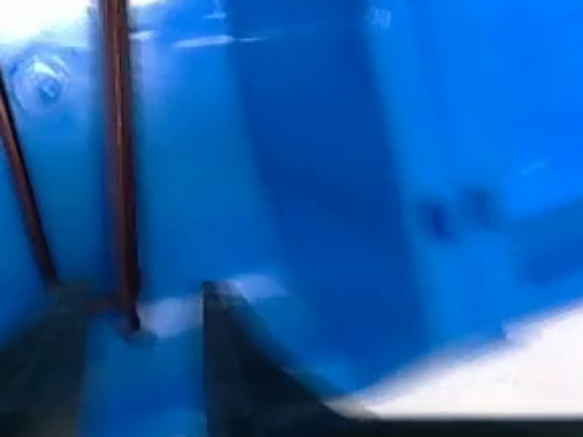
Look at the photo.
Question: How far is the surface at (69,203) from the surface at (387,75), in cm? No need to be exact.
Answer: 13

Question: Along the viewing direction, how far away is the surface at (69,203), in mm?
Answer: 257

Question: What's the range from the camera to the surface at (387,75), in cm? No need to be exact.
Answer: 17

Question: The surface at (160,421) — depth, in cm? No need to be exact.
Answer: 23

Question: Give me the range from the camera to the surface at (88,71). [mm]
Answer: 252

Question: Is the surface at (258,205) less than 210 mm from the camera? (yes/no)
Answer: no

